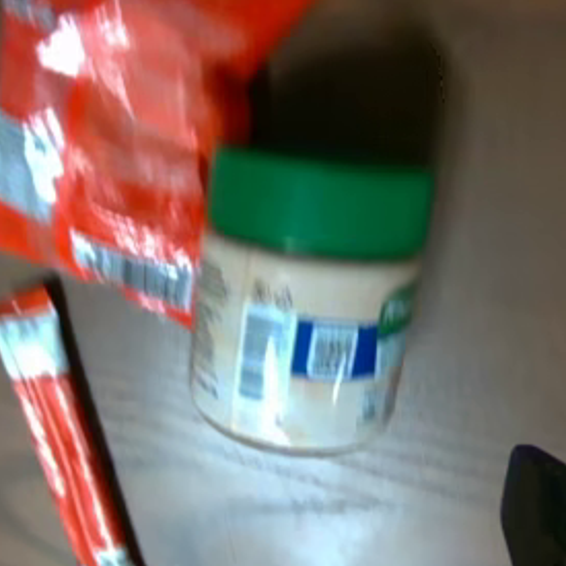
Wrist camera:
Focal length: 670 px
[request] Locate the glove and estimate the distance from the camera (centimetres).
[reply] Not found
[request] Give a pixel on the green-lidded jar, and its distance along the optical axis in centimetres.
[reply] (307,307), 17.7cm
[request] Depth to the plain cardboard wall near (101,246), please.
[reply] Plain cardboard wall not found
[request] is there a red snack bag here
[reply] Yes
